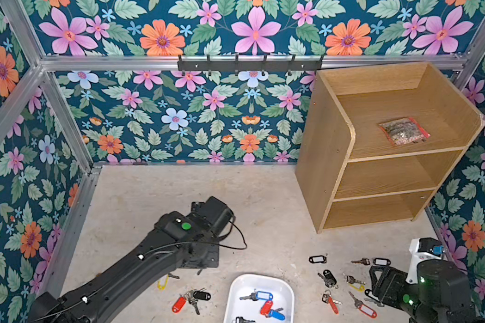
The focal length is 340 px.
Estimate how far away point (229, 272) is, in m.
0.963
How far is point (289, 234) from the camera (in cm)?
104.6
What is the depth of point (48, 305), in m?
0.434
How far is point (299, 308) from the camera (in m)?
0.900
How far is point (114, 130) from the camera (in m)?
1.156
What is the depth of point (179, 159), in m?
1.263
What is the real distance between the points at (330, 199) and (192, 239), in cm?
48.0
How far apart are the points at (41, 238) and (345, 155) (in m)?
0.881
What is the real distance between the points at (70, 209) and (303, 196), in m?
0.799
